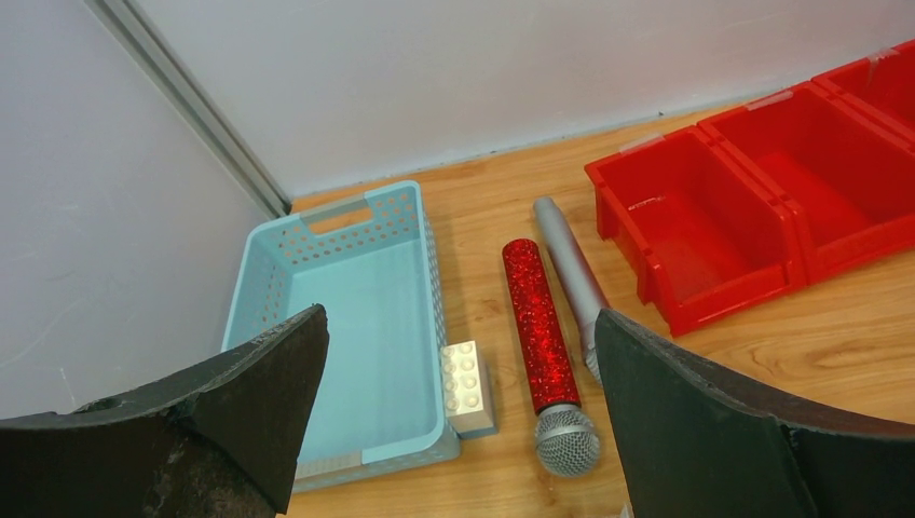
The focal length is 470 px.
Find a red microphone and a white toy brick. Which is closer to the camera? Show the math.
Red microphone: pixel (567, 439), depth ≈ 34.4 cm
White toy brick: pixel (465, 372), depth ≈ 38.7 cm
Depths: 34.4 < 38.7
Closer to the camera: red microphone
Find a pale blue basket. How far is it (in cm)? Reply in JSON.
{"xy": [360, 269], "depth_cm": 56.9}
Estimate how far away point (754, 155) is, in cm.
50.0
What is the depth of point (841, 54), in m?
0.562
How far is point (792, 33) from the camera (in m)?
0.540
